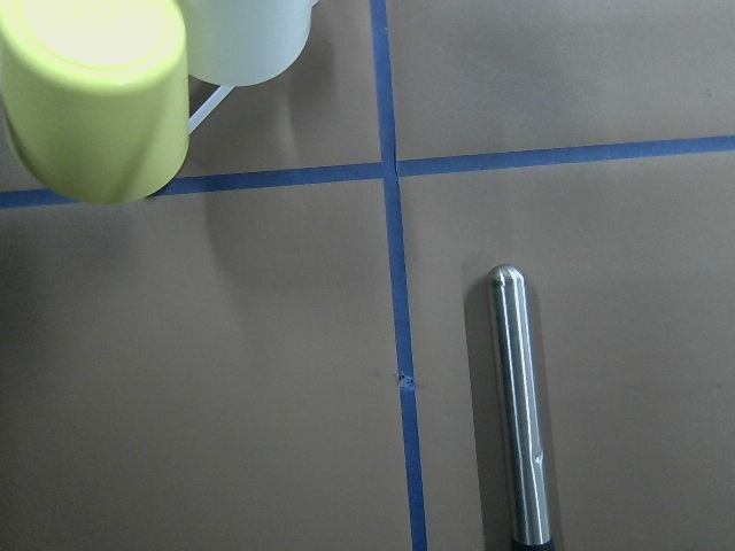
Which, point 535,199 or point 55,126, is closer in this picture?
point 55,126

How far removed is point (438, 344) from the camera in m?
0.337

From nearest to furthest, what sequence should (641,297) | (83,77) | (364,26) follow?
(83,77), (364,26), (641,297)

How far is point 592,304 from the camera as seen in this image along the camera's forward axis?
340 millimetres

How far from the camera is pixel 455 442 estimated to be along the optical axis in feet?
1.121

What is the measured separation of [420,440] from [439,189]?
15.9cm

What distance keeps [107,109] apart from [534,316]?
263 millimetres

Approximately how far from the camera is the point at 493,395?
341 millimetres

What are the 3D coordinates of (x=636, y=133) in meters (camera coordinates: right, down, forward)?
(0.168, -0.091, 0.333)

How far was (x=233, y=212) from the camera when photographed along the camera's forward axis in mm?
324

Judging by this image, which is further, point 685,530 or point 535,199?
point 685,530

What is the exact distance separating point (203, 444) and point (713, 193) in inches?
14.14

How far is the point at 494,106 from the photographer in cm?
32.7

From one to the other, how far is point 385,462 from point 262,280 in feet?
0.456

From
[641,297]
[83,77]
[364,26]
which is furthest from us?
[641,297]

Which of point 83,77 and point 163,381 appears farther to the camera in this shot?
point 163,381

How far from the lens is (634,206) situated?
1.104 ft

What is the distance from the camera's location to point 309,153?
0.324 meters

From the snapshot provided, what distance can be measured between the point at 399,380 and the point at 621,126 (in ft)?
0.692

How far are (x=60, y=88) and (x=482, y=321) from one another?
0.255m

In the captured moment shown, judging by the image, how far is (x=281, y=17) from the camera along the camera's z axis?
0.694 ft

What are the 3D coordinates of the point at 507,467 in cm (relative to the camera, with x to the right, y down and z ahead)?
(8.7, 11.9, 33.6)

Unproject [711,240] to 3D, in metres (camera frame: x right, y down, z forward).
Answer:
(0.220, -0.024, 0.341)
